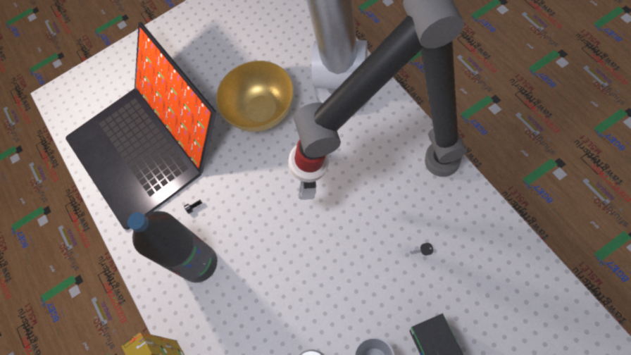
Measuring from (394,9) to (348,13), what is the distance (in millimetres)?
1545

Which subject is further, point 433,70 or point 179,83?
point 179,83

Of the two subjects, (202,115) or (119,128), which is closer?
(202,115)

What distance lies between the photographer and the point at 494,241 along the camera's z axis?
1071mm

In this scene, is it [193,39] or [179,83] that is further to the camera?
[193,39]

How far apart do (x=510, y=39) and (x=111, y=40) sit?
1881 millimetres

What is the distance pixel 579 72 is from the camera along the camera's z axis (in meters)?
2.12

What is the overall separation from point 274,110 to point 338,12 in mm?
405

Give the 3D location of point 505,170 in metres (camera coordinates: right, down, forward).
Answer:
(0.750, -0.029, 1.999)

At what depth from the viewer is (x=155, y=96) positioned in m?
1.24

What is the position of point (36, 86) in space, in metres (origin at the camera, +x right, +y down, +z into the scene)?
(-1.349, -0.440, 2.452)

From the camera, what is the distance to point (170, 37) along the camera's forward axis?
1.39 meters

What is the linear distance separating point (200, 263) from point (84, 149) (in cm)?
48.3

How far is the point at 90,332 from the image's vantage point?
1.96 metres

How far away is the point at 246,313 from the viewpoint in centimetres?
107.7

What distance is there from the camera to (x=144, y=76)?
1.25m

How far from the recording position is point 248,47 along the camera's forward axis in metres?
1.34
